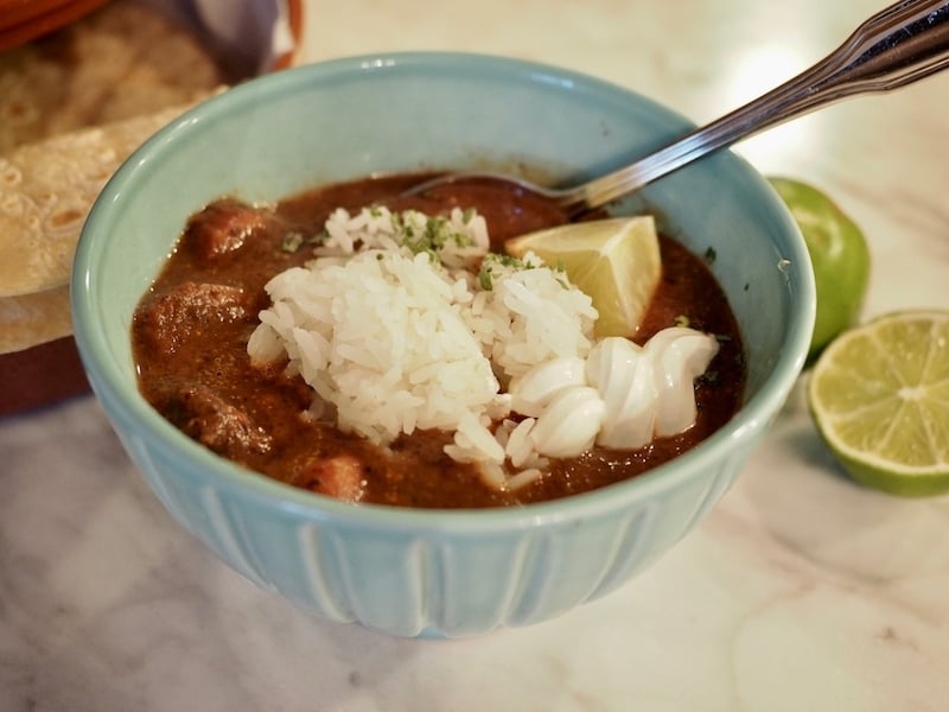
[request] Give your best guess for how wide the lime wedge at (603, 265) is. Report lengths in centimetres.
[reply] 2.8 cm
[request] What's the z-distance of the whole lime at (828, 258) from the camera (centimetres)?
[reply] 38.6 cm
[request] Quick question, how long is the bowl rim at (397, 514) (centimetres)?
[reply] 13.8 cm
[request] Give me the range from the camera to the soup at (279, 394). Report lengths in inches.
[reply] 13.0 in
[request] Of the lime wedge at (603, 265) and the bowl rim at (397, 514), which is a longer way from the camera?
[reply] the lime wedge
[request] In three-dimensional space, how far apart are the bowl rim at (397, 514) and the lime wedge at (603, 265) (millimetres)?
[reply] 104 mm
